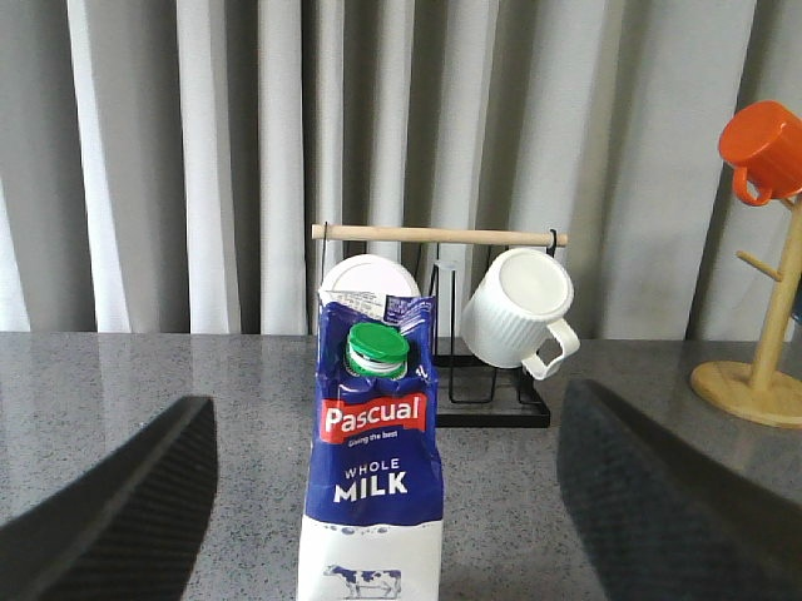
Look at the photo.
Looking at the picture, what's the actual width of the cup at pixel (521, 299) (metres)?

0.098 metres

Give me the range from the camera to the cup at pixel (521, 299). (in metres)

0.530 metres

